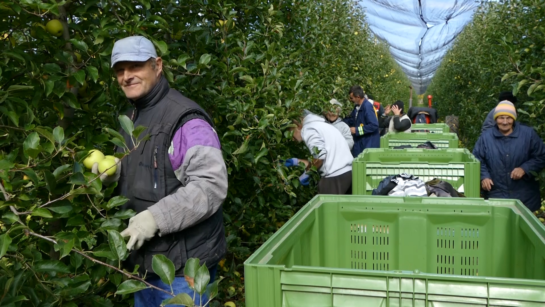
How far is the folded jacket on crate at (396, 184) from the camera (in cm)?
317.6
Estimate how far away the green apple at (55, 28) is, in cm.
206.2
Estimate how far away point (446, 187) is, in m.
3.05
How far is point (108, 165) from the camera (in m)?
1.91
